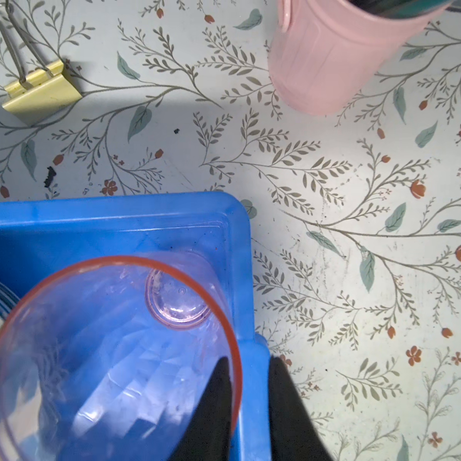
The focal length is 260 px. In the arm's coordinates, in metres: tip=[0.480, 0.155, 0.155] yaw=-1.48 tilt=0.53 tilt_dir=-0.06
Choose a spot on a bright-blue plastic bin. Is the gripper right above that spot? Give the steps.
Bright-blue plastic bin: pixel (20, 241)
Going straight down, the gripper lands at: (241, 330)
Error right in the picture: about -0.177 m
Error up in the picture: about 0.045 m
Picture right, in the arm's axes = (cos(yaw), sin(yaw)) = (cos(-1.48), sin(-1.48)) = (0.091, -0.996)
Picture up, in the arm's axes = (-sin(yaw), cos(yaw)) = (0.996, 0.091)
Move = error right * picture right + error up * picture up = -0.177 * (0.091, -0.996) + 0.045 * (0.996, 0.091) = (0.029, 0.180) m
Goal = tip + move = (0.480, 0.155) + (0.029, 0.180) = (0.509, 0.335) m
Distance to move = sqrt(0.029^2 + 0.180^2) = 0.182 m
Lined up (within 0.02 m)? 0.182 >= 0.02, so no
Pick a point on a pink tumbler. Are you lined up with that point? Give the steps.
Pink tumbler: pixel (332, 43)
Going straight down, the gripper lands at: (241, 330)
Error right in the picture: about 0.056 m
Error up in the picture: about 0.157 m
Picture right, in the arm's axes = (cos(yaw), sin(yaw)) = (cos(-1.48), sin(-1.48)) = (0.091, -0.996)
Picture up, in the arm's axes = (-sin(yaw), cos(yaw)) = (0.996, 0.091)
Move = error right * picture right + error up * picture up = 0.056 * (0.091, -0.996) + 0.157 * (0.996, 0.091) = (0.161, -0.041) m
Goal = tip + move = (0.480, 0.155) + (0.161, -0.041) = (0.641, 0.114) m
Distance to move = sqrt(0.161^2 + (-0.041)^2) = 0.166 m
Lined up (within 0.02 m)? 0.166 >= 0.02, so no
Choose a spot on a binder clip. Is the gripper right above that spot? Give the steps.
Binder clip: pixel (43, 92)
Going straight down, the gripper lands at: (241, 330)
Error right in the picture: about -0.152 m
Error up in the picture: about 0.155 m
Picture right, in the arm's axes = (cos(yaw), sin(yaw)) = (cos(-1.48), sin(-1.48)) = (0.091, -0.996)
Picture up, in the arm's axes = (-sin(yaw), cos(yaw)) = (0.996, 0.091)
Move = error right * picture right + error up * picture up = -0.152 * (0.091, -0.996) + 0.155 * (0.996, 0.091) = (0.141, 0.165) m
Goal = tip + move = (0.480, 0.155) + (0.141, 0.165) = (0.621, 0.320) m
Distance to move = sqrt(0.141^2 + 0.165^2) = 0.217 m
Lined up (within 0.02 m)? 0.217 >= 0.02, so no
